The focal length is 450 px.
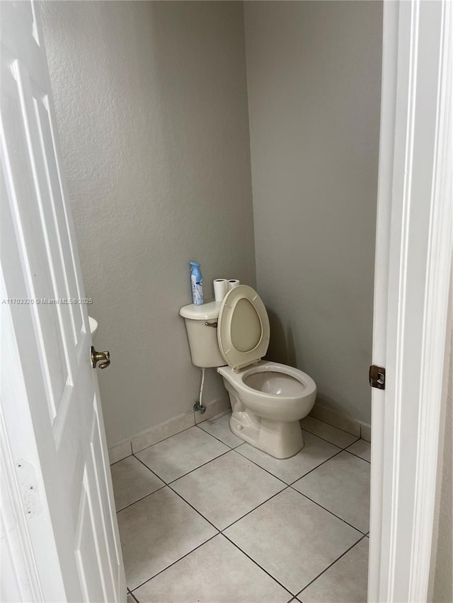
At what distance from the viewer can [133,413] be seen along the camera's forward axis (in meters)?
2.32

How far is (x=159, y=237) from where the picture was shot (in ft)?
7.34

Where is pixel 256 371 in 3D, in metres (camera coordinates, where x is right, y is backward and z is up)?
(0.16, -2.40, -0.38)

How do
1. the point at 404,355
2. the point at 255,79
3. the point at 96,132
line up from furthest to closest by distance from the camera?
the point at 255,79, the point at 96,132, the point at 404,355

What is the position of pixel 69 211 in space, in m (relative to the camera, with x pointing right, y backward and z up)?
(-0.41, -1.16, 0.23)

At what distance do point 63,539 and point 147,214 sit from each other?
1.65m

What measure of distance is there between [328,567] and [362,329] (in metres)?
1.06

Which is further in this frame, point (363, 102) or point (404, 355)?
point (363, 102)

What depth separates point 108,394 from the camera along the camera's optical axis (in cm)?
220

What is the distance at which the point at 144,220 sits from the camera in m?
2.17

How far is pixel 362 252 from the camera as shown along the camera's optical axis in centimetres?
212

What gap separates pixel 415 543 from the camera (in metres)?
1.05

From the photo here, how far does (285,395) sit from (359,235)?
0.85m

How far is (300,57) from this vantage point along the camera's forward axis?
2.16m

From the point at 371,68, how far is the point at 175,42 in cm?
92

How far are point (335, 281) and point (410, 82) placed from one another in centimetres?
150

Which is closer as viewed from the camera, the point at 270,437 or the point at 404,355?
the point at 404,355

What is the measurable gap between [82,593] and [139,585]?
0.85m

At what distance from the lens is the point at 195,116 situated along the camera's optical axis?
2.26 m

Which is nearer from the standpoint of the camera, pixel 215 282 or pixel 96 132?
pixel 96 132

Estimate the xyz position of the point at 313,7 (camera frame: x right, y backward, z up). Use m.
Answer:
(0.40, -2.04, 1.35)

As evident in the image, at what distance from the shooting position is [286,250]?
2.48 metres

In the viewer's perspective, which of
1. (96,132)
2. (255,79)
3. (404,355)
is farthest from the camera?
(255,79)
